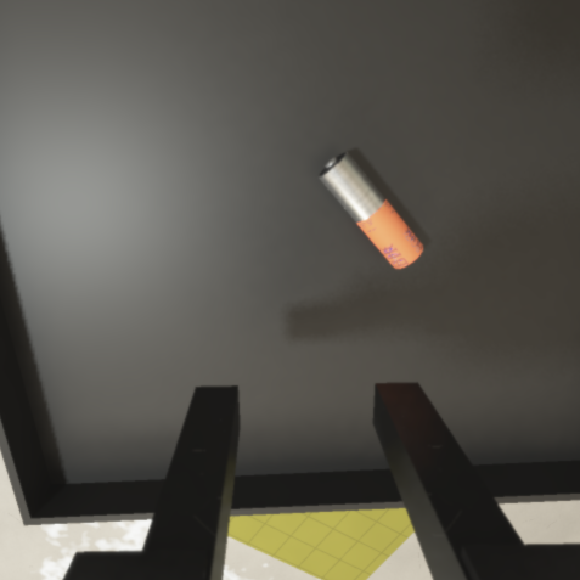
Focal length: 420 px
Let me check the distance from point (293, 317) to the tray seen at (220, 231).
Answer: roughly 5.1 cm
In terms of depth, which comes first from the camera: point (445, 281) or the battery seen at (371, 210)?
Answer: the battery seen at (371, 210)
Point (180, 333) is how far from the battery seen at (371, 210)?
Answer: roughly 10.0 cm
